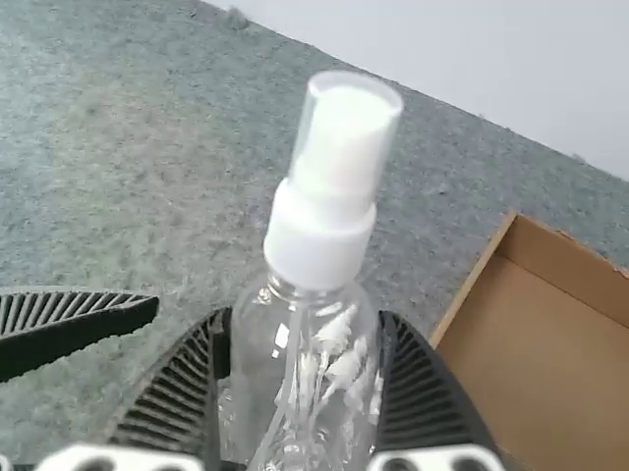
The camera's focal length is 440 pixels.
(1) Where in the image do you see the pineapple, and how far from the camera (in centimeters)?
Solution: I don't see the pineapple anywhere in the frame.
